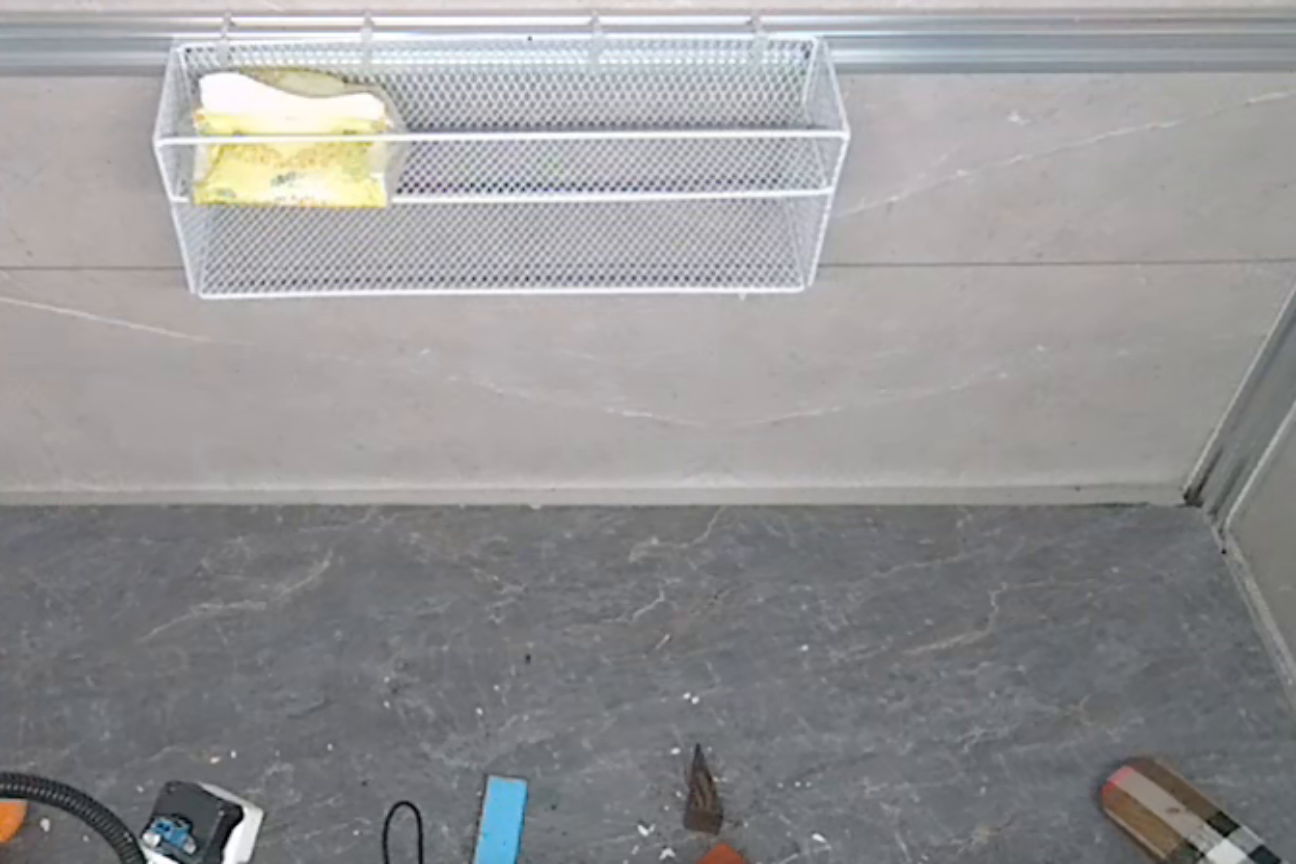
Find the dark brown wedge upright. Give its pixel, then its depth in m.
(704, 810), 1.004 m
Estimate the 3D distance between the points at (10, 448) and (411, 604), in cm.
38.6
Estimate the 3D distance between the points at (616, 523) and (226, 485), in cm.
35.0
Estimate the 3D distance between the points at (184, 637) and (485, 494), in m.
0.30
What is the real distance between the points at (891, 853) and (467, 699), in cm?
33.5
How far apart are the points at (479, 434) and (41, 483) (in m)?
0.40
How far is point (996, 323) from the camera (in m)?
1.13
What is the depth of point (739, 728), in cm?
107.9
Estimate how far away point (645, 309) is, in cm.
111.2
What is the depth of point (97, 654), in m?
1.13
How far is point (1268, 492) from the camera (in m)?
1.23
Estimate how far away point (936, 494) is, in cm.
125.2
